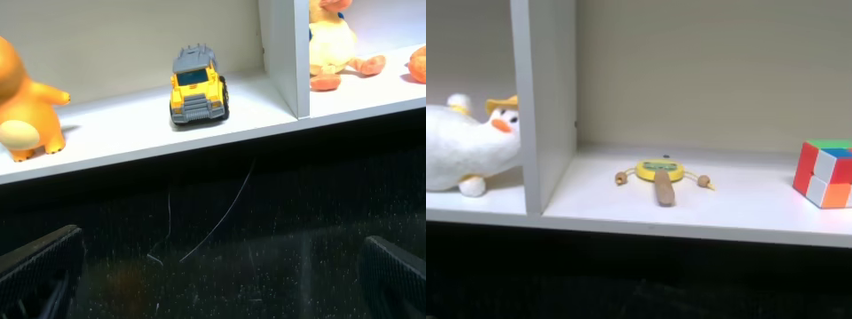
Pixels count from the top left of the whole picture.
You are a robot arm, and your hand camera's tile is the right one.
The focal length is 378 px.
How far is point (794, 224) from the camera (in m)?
0.325
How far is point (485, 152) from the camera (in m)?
0.321
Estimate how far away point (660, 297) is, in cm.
36.1
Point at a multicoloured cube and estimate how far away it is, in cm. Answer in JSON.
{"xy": [836, 173], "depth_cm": 33.1}
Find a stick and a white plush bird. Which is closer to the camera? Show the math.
Stick: pixel (663, 176), depth ≈ 37.2 cm
White plush bird: pixel (448, 146), depth ≈ 31.4 cm
Compare the depths: 31.4 < 37.2
Closer to the camera: white plush bird
